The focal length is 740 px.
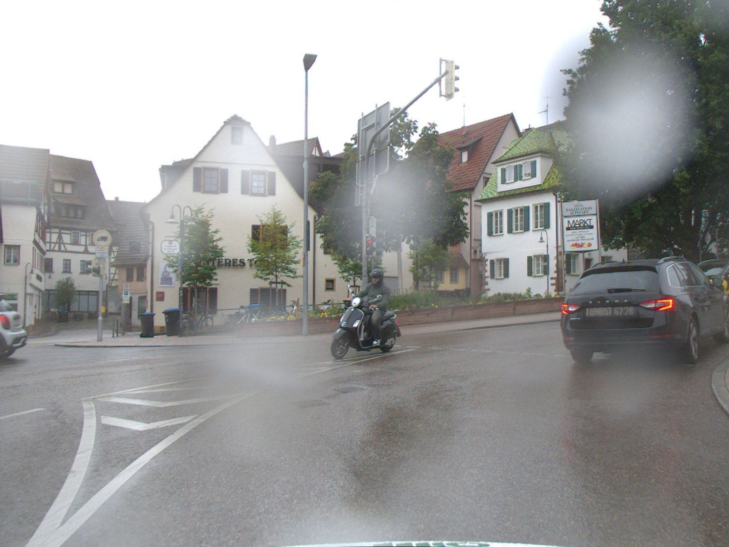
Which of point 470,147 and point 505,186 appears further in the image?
point 470,147

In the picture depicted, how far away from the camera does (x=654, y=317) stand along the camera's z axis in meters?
9.61

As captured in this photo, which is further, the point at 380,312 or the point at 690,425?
the point at 380,312

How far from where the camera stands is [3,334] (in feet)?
51.3

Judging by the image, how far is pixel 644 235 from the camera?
113 ft

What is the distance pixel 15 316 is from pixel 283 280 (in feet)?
81.9

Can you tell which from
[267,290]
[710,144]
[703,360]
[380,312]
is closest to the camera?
[703,360]

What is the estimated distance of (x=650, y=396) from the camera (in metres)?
8.07

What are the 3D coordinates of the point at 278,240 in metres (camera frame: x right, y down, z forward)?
(-4.39, -1.58, 37.57)

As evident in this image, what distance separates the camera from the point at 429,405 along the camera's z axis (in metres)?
8.23

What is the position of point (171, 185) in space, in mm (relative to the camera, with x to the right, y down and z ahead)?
(-10149, -4415, 39154)

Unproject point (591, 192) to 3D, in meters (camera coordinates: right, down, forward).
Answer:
(9.94, -3.39, 31.89)

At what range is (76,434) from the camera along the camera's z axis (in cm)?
725

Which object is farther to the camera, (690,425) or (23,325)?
(23,325)

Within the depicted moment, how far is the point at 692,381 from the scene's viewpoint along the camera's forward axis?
8813 millimetres

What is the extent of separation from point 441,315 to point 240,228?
18571mm

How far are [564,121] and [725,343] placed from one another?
24303 millimetres

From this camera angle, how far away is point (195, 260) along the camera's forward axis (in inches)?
1434

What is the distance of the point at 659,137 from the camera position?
96.4 ft

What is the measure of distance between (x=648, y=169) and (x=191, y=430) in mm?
26714

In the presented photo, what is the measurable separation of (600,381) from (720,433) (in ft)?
9.97

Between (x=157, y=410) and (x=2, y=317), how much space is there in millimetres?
8593

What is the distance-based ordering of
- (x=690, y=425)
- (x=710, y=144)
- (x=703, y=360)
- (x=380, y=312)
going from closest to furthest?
(x=690, y=425)
(x=703, y=360)
(x=380, y=312)
(x=710, y=144)
